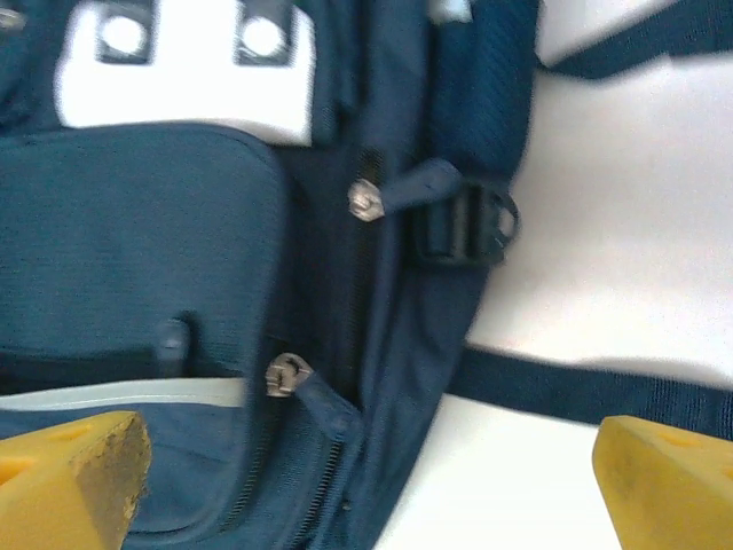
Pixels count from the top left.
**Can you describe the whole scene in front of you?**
A dark blue bag with zippered pockets, straps and a plastic buckle lies on a white surface. It has a white panel near the top and pale trim on a lower pocket. Two yellow gripper fingertips show at the bottom left and right edges.

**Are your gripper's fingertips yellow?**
Yes, the fingertips at the lower corners of the view are yellow.

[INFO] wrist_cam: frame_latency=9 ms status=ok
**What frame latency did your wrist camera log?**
The logged frame latency is 9 ms.

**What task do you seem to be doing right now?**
Handling a backpack, possibly its zippers.

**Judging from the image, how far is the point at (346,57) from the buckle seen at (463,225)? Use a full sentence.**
Measured in 3D, the distance from the point at (346,57) to the buckle seen at (463,225) is 0.080 m.

